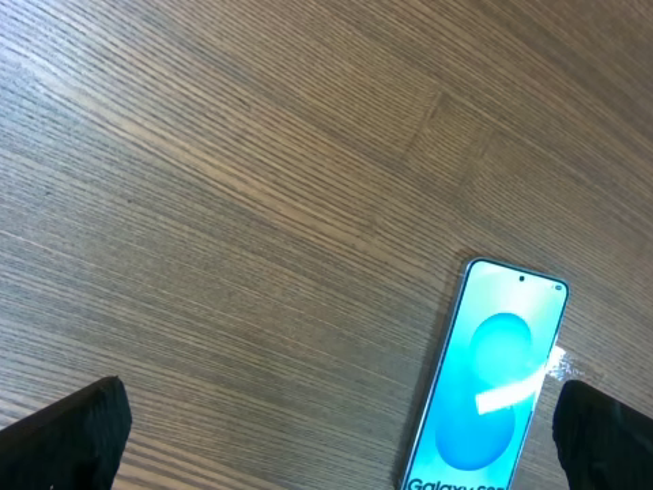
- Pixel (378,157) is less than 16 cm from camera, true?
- no
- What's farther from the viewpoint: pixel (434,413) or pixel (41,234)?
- pixel (434,413)
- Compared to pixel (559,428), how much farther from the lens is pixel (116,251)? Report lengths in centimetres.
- 11.0 cm
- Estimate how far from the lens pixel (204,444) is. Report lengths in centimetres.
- 22.1 cm
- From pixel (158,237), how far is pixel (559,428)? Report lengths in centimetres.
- 17.5 cm
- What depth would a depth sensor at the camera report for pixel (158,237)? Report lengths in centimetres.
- 20.5 cm
